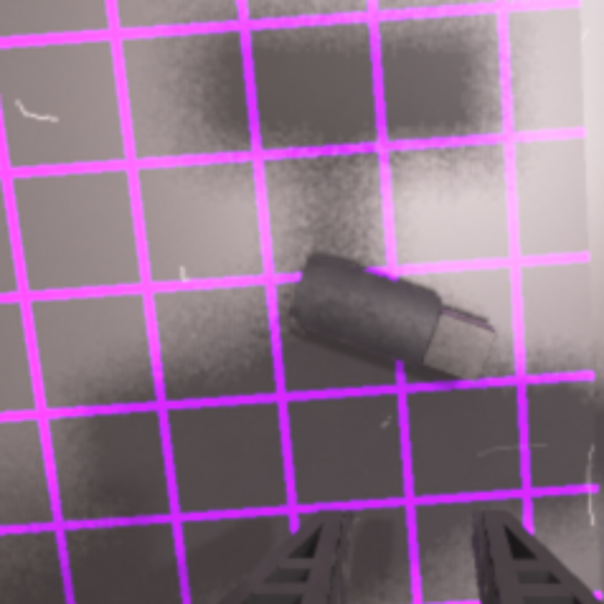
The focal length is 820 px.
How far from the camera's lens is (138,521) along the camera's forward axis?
233mm

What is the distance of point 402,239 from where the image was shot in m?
0.208

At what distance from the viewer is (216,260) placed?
0.215 meters

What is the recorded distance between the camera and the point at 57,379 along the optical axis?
0.227 m

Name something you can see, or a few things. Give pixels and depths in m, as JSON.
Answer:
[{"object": "plug", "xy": [389, 318], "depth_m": 0.195}]

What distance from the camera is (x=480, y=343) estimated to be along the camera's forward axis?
19.5 centimetres

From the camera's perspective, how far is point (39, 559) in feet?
0.782

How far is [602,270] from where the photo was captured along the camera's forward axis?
0.205 metres
